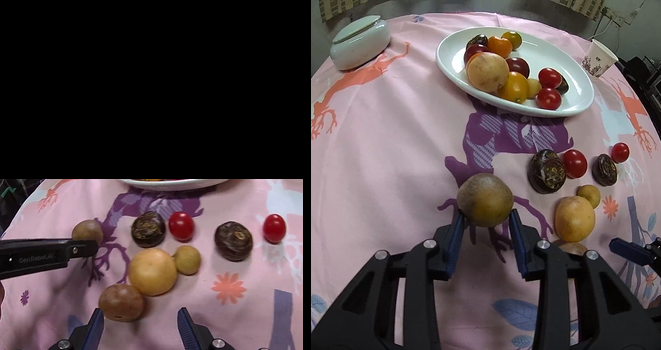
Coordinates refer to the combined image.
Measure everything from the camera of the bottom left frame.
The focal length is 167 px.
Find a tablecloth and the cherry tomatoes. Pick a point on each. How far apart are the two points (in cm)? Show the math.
Tablecloth: pixel (258, 271), depth: about 13.8 cm
Cherry tomatoes: pixel (181, 225), depth: about 16.7 cm
Gap in the image plane: about 9.0 cm
Depth gap = 16.7 - 13.8 = 2.9 cm
Total distance = sqrt(gap in the image plane^2 + depth gap^2) = sqrt(9.0^2 + 2.9^2) = 9.5 cm
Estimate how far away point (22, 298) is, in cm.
22.8
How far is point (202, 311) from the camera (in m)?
0.14
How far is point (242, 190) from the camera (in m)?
0.19
